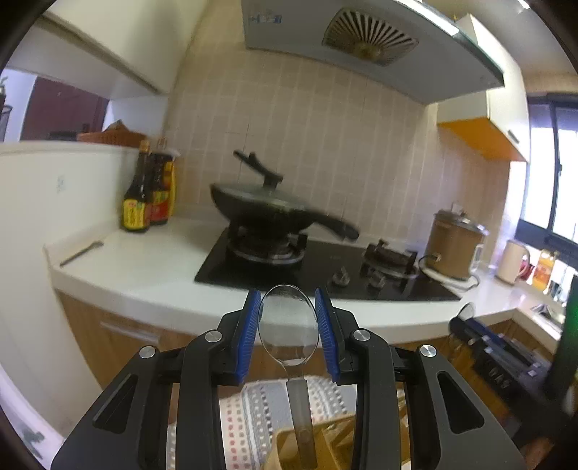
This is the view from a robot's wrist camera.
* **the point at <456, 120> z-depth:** 710 mm
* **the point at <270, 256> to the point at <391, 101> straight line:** 879 mm
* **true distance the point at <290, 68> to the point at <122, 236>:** 869 mm
